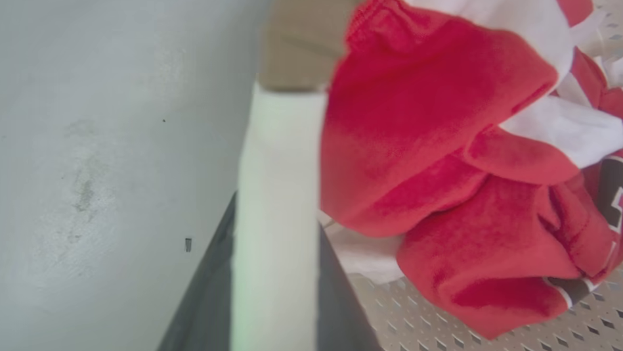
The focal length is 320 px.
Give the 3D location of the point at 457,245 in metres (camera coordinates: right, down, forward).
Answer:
(0.082, 0.039, 0.189)

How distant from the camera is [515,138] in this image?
162 millimetres

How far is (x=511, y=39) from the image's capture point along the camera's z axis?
0.139 m

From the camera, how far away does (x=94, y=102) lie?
0.190 metres

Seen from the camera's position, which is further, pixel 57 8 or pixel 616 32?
pixel 616 32

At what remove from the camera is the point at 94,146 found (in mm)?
194

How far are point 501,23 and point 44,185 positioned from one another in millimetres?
268

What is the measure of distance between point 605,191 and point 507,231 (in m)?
0.097

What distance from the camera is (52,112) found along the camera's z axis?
18.5 centimetres

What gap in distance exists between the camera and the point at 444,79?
0.484 ft

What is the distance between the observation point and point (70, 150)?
0.627 ft

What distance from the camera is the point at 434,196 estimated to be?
17.8 centimetres

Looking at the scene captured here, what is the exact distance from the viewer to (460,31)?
14.5 cm

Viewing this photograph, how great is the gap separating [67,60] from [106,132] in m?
0.049

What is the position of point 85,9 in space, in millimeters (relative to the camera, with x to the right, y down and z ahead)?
(-135, -100, 175)

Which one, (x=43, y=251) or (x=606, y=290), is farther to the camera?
(x=606, y=290)

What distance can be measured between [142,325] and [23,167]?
134mm

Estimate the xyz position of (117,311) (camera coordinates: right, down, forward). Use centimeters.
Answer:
(-13.4, 9.5, 20.9)

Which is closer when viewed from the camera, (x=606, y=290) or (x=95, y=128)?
(x=95, y=128)

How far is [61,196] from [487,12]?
10.11 inches

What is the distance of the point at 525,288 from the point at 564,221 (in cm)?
4.5
